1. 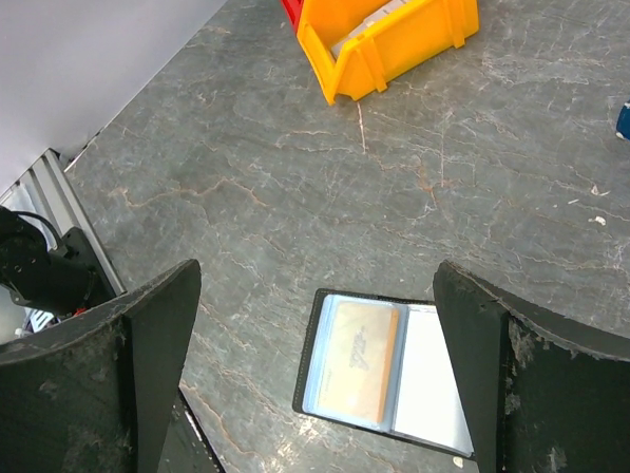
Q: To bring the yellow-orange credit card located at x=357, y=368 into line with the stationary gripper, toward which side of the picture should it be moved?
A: Left.
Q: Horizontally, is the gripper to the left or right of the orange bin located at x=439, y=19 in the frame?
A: Left.
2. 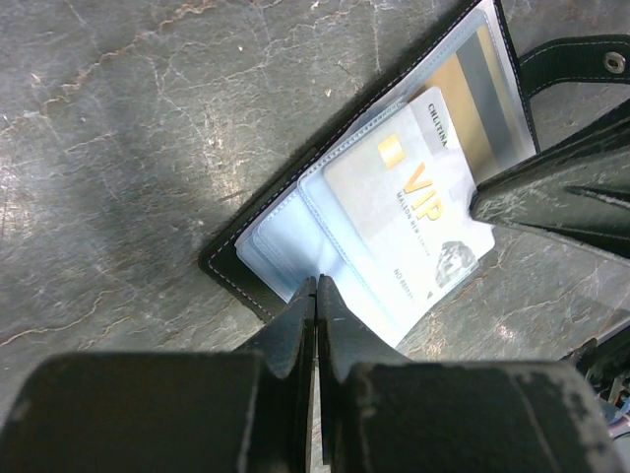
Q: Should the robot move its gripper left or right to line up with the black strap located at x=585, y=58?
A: Right.
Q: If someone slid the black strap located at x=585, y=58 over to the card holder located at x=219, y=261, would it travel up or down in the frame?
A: Down.
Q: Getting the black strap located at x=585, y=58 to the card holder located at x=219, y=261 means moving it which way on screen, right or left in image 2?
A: Left.
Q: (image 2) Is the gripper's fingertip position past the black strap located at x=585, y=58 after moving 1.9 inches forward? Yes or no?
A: No.
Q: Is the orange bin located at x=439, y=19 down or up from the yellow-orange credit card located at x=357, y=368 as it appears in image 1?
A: Up.
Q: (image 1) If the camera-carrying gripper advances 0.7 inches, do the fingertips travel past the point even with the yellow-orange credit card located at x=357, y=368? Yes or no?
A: No.
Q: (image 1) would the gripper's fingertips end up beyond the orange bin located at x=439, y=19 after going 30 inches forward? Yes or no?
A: Yes.
